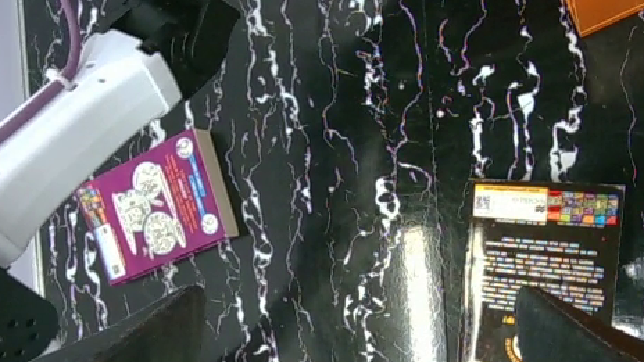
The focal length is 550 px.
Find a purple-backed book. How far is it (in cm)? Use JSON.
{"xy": [157, 210], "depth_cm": 63.6}
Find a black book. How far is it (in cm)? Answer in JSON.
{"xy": [548, 237], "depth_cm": 46.1}
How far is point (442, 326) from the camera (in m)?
0.525
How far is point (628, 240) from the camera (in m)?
0.455
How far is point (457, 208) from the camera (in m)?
0.515
